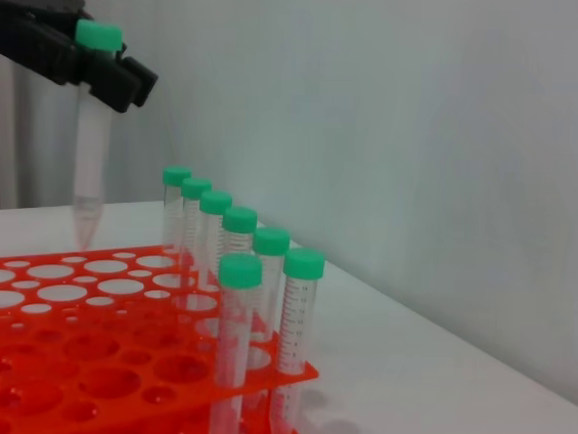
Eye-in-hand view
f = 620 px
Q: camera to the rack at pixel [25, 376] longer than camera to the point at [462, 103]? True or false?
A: False
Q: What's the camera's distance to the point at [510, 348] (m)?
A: 0.505
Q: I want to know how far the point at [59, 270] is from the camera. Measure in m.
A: 0.436
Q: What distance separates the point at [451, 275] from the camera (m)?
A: 0.546
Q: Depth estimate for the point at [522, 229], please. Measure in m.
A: 0.484
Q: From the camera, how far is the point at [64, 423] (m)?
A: 0.274
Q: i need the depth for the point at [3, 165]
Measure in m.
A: 1.650
